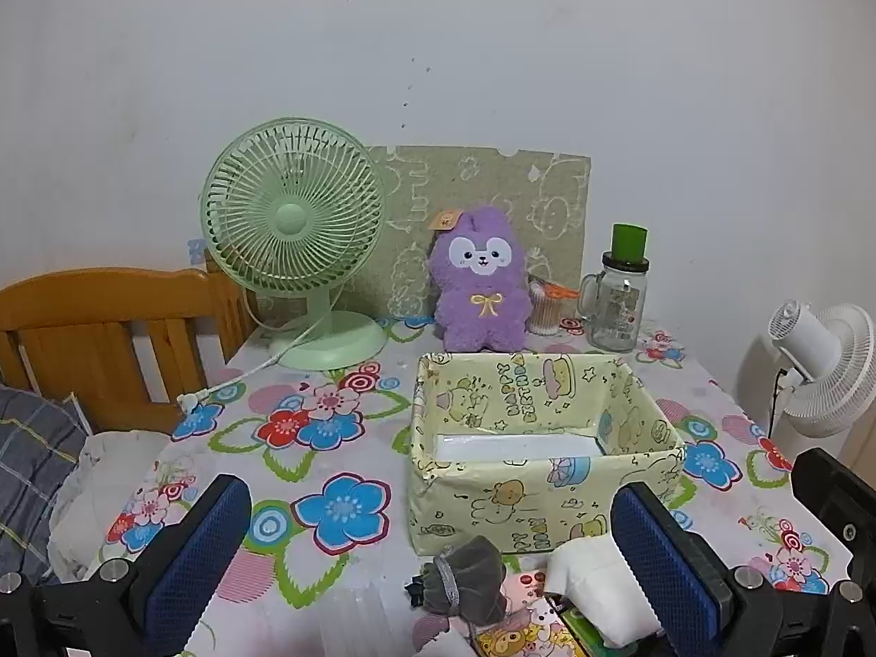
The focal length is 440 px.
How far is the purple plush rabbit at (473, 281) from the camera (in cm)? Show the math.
True span ≈ 12.9 cm
Edges: (439, 286), (526, 275)
Span in the image = √((526 - 439)² + (286 - 275)²) = 88 px
Distance from the camera = focal length × true span / span in the image = 440 × 12.9 / 88 = 64.5 cm
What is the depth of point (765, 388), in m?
0.823
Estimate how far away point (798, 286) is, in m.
0.708
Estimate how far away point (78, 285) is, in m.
0.655
